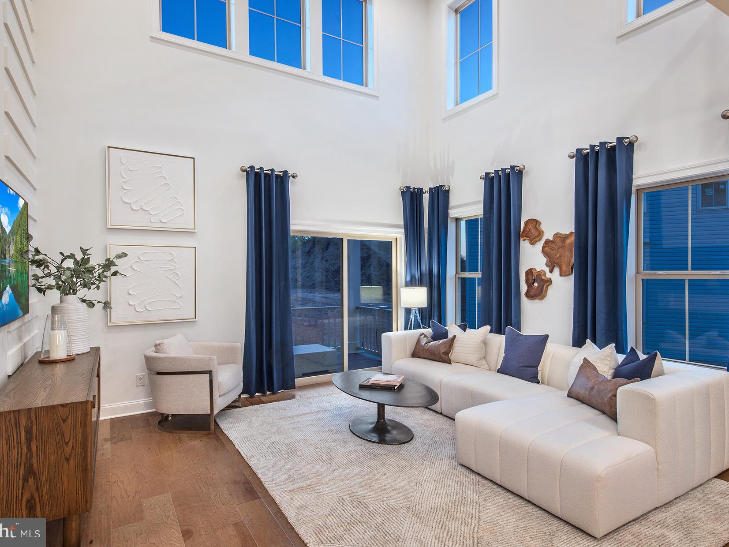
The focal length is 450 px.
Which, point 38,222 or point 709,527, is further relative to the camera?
point 38,222

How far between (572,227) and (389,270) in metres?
2.58

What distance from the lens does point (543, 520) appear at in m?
2.38

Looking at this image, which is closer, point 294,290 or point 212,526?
point 212,526

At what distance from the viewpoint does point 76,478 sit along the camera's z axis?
2058 mm

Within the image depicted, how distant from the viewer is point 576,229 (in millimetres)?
4064

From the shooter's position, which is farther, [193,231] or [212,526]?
[193,231]

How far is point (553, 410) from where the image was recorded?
295cm

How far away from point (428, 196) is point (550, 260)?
2.10m

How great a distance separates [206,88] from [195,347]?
2701 mm

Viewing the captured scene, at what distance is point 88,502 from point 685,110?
4.55m

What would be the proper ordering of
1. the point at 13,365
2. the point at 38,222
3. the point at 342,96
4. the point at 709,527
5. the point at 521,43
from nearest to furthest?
the point at 709,527, the point at 13,365, the point at 38,222, the point at 521,43, the point at 342,96

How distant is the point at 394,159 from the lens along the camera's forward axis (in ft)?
19.7

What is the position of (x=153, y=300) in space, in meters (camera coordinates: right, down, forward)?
(-2.07, 0.26, 4.53)

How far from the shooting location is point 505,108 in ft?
16.4

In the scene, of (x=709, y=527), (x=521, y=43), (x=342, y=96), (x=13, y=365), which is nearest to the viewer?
(x=709, y=527)

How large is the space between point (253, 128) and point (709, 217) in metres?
4.42

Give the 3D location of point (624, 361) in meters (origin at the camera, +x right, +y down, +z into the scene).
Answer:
(1.82, 0.61, 3.09)

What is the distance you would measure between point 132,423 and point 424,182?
4.46 m

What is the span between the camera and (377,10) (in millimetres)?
5892

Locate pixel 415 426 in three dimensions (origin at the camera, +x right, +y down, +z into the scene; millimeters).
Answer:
(445, 1323, 3879)

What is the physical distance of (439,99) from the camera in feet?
19.8

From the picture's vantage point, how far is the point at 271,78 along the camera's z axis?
5.20 metres
